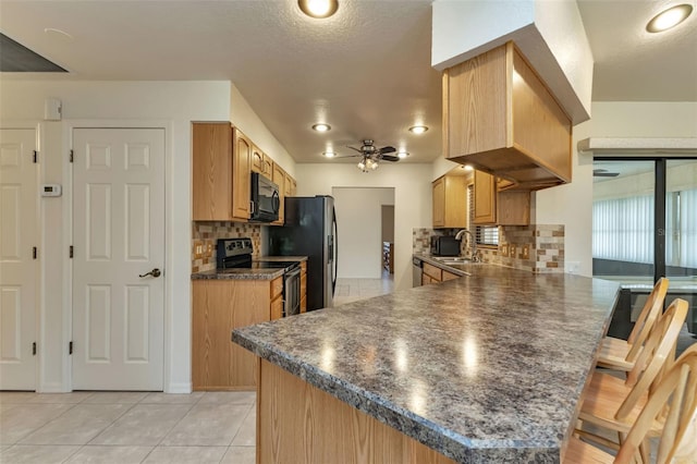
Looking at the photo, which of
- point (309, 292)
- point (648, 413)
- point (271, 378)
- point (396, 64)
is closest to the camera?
point (648, 413)

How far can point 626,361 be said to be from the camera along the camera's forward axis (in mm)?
1365

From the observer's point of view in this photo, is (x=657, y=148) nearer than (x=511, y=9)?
No

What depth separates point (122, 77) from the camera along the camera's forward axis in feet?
8.01

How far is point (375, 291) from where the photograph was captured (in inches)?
261

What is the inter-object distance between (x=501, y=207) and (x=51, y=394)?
12.7 ft

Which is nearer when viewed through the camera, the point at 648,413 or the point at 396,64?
the point at 648,413

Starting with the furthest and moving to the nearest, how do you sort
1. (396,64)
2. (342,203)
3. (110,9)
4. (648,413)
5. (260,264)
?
(342,203)
(260,264)
(396,64)
(110,9)
(648,413)

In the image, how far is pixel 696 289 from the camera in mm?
2842

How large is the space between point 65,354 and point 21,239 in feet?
3.07

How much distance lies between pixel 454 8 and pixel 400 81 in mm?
976

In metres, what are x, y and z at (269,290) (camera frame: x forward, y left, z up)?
(2.55, 0.62, -0.45)

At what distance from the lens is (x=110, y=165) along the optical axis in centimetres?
248

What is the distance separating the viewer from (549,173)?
2.02 meters

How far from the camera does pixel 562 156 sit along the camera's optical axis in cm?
214

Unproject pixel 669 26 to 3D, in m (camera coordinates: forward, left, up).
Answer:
(1.80, -1.76, 1.13)

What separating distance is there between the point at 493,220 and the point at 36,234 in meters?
3.72

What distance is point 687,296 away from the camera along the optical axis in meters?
2.86

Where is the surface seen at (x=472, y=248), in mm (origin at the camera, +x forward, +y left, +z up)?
(4336, -1640, -224)

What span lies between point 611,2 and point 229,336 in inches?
121

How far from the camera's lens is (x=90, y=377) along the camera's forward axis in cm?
246

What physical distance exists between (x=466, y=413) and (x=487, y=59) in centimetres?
146
